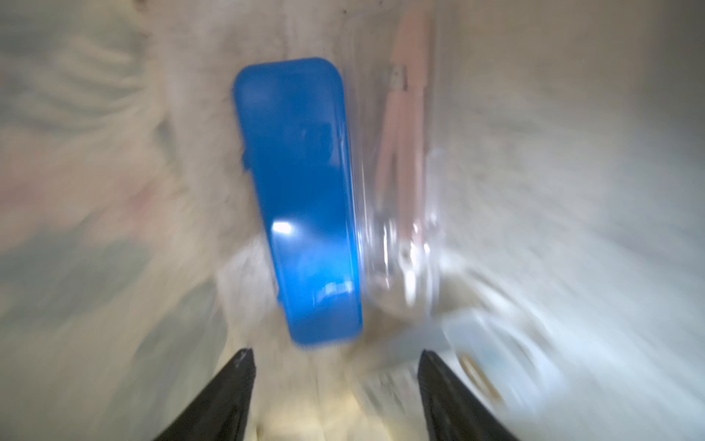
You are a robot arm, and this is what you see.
What depth does the camera see the spot at pixel 245,410 at?
1) 0.173 m
2) 0.086 m
2
The spot at pixel 605,333 is how far from the camera?
1) 0.025 m
2) 0.113 m
3) 0.053 m
2
Who's closer to the camera, the spot at pixel 329,262 or the spot at pixel 490,194?
1) the spot at pixel 329,262
2) the spot at pixel 490,194
2
Tell me the distance from the camera to the spot at pixel 200,403.
1) 0.065 m
2) 0.042 m
1
Could you estimate how far the spot at pixel 535,255 is from the camera?
1) 0.050 m
2) 0.118 m
3) 0.182 m
4) 0.077 m
2
Is the spot at pixel 395,177 more distant from the camera than 0.3 m?
1) Yes
2) No
2
Give me the direct distance from the spot at pixel 605,333 to the spot at pixel 245,410.
1) 0.158 m
2) 0.683 m
3) 0.328 m
4) 0.076 m
1
